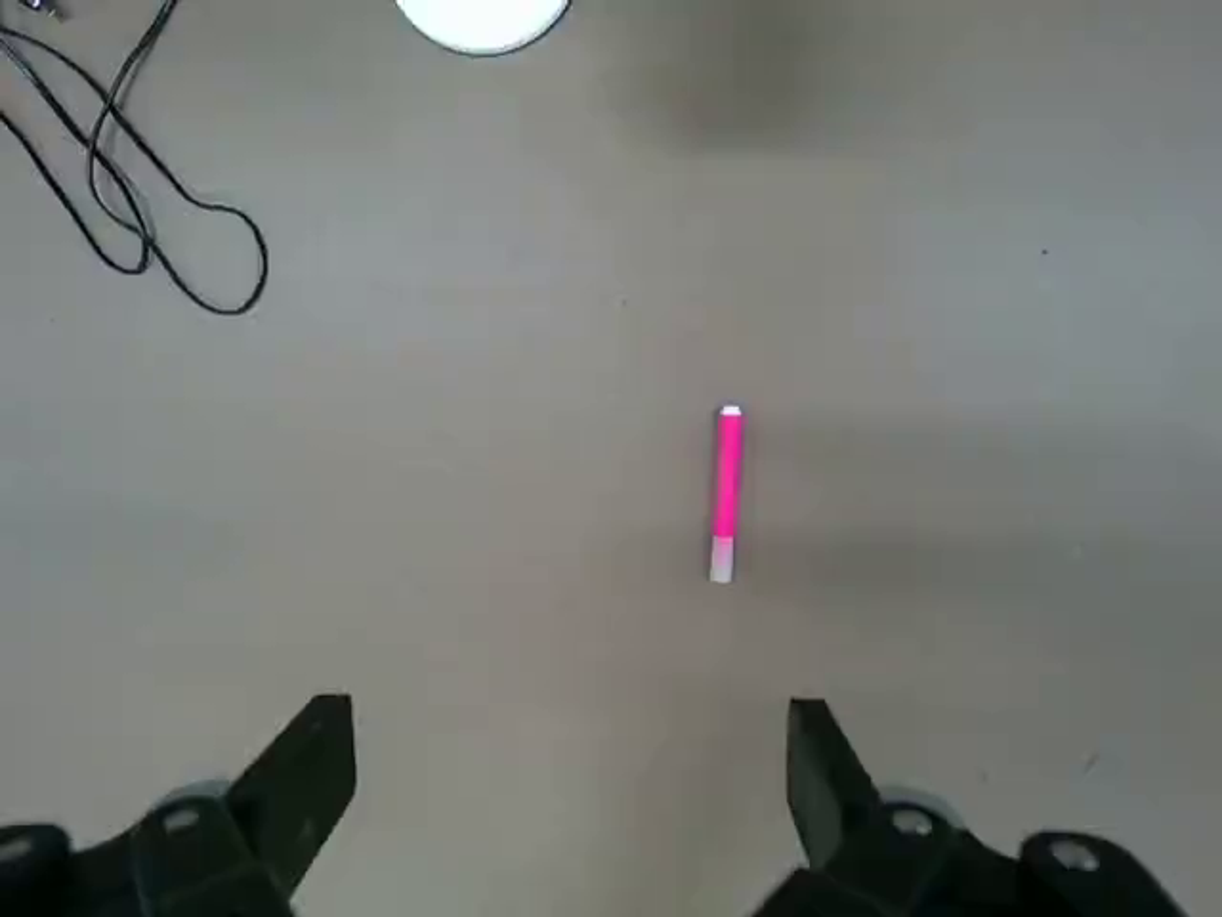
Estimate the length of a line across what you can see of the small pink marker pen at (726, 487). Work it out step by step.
True size ≈ 13.3 cm
Edge pixels: (722, 583), (731, 406)
Apparent size = sqrt((731 - 722)^2 + (583 - 406)^2) = 177 px
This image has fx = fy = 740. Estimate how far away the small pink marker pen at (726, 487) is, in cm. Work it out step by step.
Distance = focal length * true size / apparent size = 740 * 13.3 / 177 = 55.6 cm
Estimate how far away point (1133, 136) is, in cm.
50.6
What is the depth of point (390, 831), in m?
0.610
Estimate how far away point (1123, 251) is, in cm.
51.8
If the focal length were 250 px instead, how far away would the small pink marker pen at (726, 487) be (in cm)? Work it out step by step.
Distance = focal length * true size / apparent size = 250 * 13.3 / 177 = 18.8 cm
